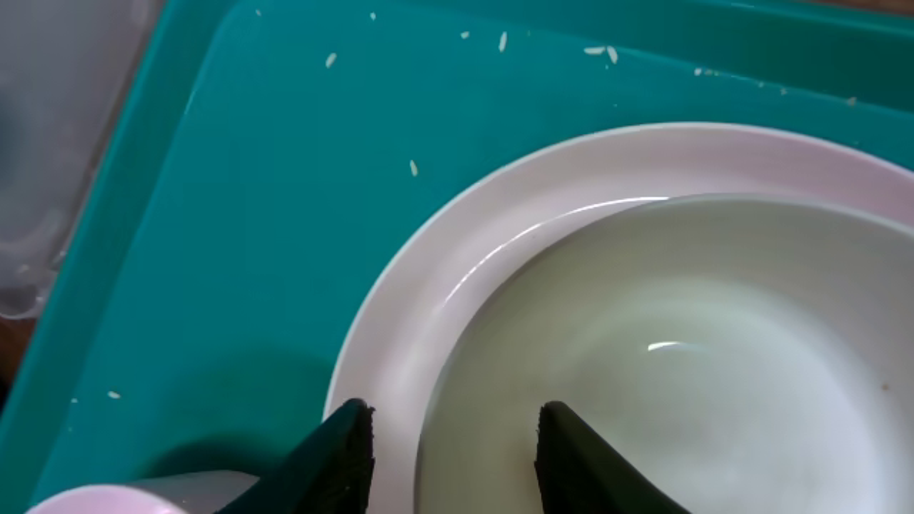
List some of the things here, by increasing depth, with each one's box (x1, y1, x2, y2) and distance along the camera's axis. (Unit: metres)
1. white bowl: [418, 197, 914, 514], 0.117 m
2. white bowl: [327, 124, 914, 514], 0.135 m
3. teal tray: [0, 0, 914, 514], 0.179 m
4. clear plastic container: [0, 0, 161, 318], 0.216 m

